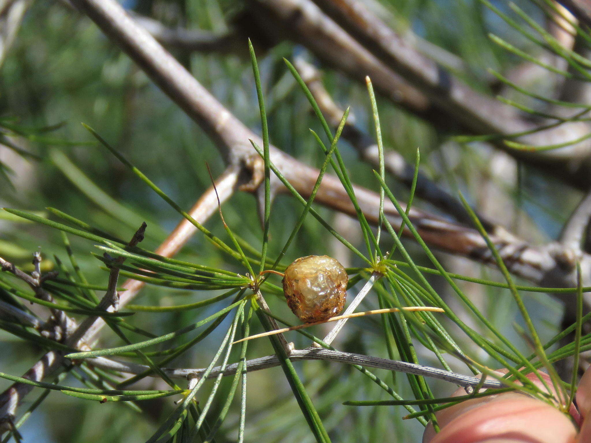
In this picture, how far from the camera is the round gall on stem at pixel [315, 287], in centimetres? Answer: 9 centimetres
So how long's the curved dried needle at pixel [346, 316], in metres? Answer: 0.03 metres
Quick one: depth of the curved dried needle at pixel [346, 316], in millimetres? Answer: 89 millimetres
